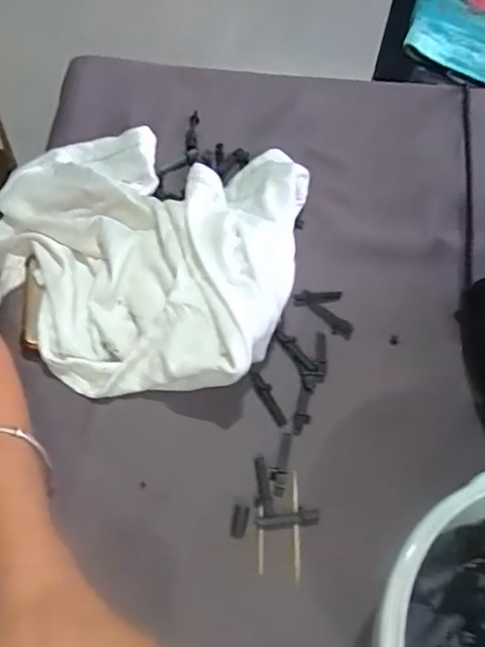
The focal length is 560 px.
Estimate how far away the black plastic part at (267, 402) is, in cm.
34.8
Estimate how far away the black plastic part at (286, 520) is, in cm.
31.1
